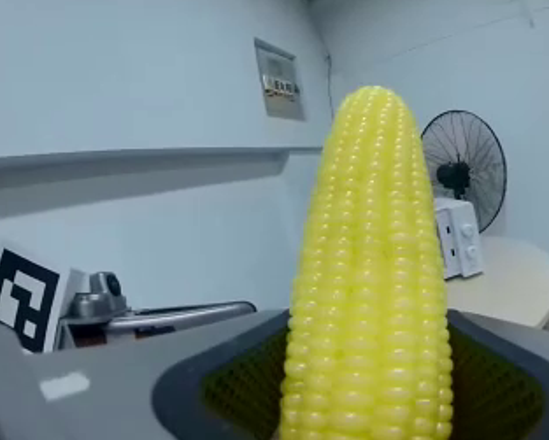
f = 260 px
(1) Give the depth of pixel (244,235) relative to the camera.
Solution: 156 centimetres
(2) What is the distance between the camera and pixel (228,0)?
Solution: 139 centimetres
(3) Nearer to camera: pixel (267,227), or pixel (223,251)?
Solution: pixel (223,251)
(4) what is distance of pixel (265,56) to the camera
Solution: 167 centimetres
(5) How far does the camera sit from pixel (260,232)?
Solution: 164 centimetres
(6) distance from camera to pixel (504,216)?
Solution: 147 centimetres
